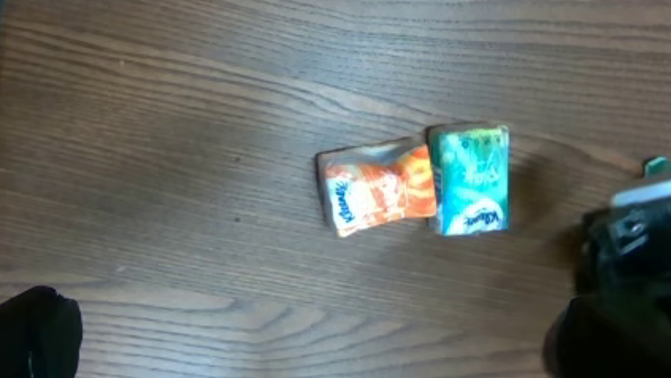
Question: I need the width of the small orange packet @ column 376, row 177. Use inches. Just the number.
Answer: 2.9

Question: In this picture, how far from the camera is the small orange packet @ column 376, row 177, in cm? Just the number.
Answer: 34.1

